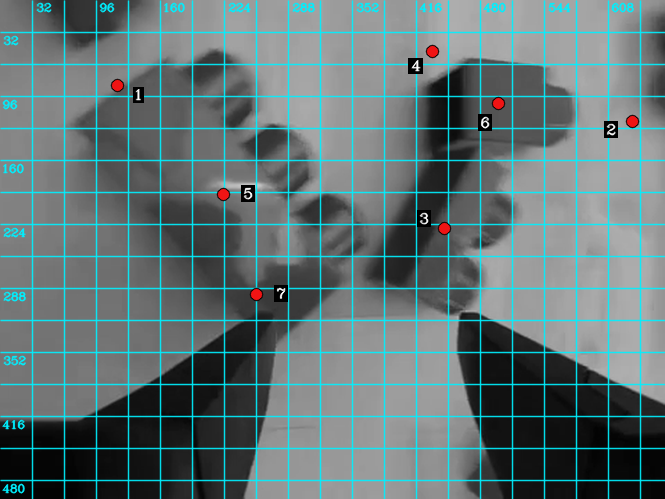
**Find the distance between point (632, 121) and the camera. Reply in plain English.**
I'd estimate 0.239 meters.

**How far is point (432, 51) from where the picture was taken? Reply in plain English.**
0.203 meters or so.

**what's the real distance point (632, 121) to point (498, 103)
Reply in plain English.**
Looks like 0.115 meters.

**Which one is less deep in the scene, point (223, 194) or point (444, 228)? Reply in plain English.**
Closer: point (223, 194)

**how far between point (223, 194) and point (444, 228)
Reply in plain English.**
0.082 meters or so.

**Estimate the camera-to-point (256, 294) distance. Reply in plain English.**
0.151 meters from the camera.

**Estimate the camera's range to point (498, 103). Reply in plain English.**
Approximately 0.176 meters.

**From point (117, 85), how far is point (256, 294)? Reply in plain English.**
About 0.095 meters.

